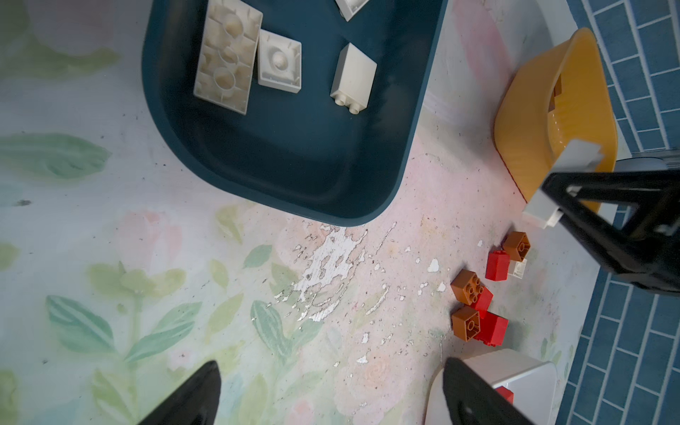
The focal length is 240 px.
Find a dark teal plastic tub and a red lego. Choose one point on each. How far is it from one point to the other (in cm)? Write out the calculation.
Dark teal plastic tub: at (312, 160), depth ~ 21.2 cm
Red lego: at (499, 257), depth ~ 35.2 cm
Difference in the image plane ~ 28.3 cm
Depth difference = 35.2 - 21.2 = 14.0 cm
Distance = sqrt(difference in the image plane**2 + depth difference**2) = sqrt(28.3**2 + 14.0**2) = 31.6 cm
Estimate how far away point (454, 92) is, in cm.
29.2
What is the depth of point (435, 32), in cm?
18.2
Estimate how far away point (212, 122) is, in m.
0.173
